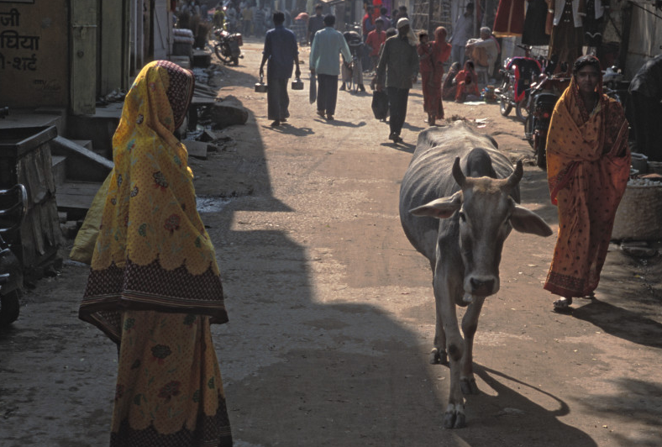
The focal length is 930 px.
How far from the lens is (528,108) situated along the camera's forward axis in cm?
1551

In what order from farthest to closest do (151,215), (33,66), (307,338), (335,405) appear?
(33,66) > (307,338) > (335,405) > (151,215)

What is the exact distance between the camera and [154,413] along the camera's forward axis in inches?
150

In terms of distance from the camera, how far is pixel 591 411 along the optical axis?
16.7ft

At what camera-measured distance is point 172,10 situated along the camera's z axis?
82.1 feet

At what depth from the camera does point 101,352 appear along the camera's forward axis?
5738 millimetres

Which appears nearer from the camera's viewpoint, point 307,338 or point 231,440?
point 231,440

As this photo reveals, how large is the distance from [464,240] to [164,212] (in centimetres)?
173

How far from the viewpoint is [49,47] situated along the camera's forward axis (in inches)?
431

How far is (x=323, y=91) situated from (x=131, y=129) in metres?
14.6

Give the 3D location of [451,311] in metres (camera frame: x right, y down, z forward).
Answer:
(0.67, 0.49, 5.12)

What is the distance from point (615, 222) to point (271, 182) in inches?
176

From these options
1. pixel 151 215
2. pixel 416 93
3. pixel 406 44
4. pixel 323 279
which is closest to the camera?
pixel 151 215

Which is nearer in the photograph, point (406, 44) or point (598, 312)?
point (598, 312)

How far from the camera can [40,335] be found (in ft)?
19.7

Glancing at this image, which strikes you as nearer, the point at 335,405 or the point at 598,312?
the point at 335,405

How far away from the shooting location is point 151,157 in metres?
3.74

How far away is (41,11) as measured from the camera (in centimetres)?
1087

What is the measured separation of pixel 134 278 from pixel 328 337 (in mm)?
2688

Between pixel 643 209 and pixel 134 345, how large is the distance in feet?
21.1

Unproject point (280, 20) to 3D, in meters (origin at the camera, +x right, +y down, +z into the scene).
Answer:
(-0.93, -3.71, 17.00)

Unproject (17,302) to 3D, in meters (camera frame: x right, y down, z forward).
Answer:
(-2.01, 0.50, 6.03)

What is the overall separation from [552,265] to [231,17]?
4173cm
